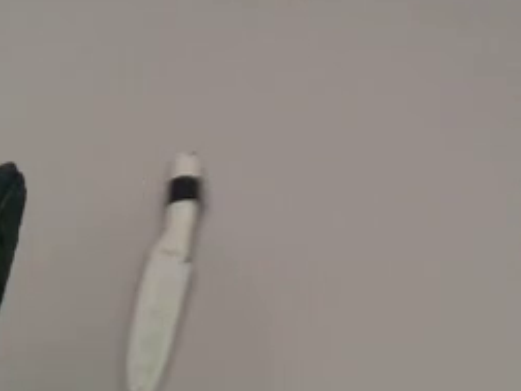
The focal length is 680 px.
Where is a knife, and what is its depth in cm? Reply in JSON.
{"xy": [164, 296], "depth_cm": 40.7}
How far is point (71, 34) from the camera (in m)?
0.627
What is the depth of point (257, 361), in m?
0.378
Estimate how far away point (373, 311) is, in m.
0.398
